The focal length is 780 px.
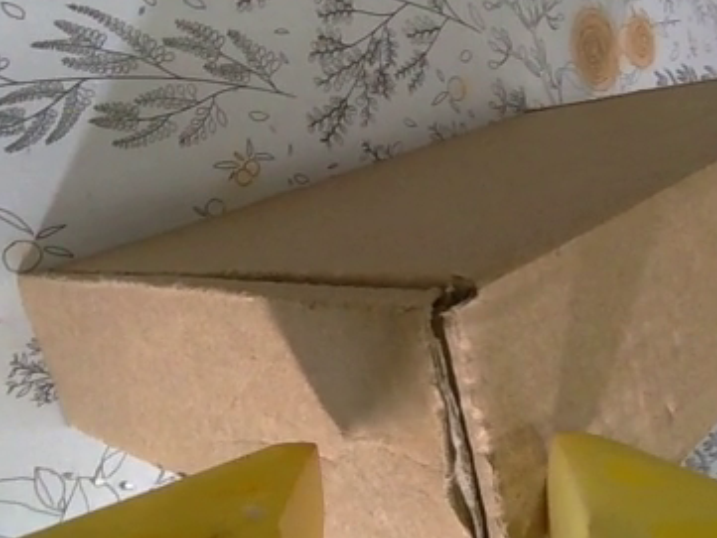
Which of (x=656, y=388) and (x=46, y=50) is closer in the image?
(x=656, y=388)

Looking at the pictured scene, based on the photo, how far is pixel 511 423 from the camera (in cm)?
9.1

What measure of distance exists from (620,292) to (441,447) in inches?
1.37

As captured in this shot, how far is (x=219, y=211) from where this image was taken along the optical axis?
0.22 meters

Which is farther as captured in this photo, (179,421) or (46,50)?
(46,50)

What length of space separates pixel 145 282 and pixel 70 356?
5.2cm

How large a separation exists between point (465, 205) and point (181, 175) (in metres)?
0.10

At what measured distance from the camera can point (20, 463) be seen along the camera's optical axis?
0.19 meters

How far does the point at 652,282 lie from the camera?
0.11 m

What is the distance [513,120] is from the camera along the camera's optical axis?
0.928 feet

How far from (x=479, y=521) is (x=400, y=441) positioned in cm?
1.3

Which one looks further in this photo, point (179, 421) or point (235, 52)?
point (235, 52)

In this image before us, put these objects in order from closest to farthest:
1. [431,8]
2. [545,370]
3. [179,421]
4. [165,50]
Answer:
1. [545,370]
2. [179,421]
3. [165,50]
4. [431,8]

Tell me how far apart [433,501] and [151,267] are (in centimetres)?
7.7

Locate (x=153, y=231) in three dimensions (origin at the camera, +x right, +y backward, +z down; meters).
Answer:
(-0.054, -0.210, -0.010)

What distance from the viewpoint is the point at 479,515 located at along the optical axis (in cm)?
9.2

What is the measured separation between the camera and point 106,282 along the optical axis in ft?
0.49

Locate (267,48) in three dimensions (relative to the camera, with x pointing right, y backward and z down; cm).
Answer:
(-2.7, -22.9, -6.6)

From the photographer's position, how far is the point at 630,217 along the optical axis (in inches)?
4.10

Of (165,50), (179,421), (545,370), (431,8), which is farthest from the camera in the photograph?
(431,8)

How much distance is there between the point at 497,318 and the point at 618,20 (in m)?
0.31

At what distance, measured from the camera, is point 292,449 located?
0.09 metres

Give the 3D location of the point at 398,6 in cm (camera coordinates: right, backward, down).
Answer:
(1.4, -26.1, -9.1)
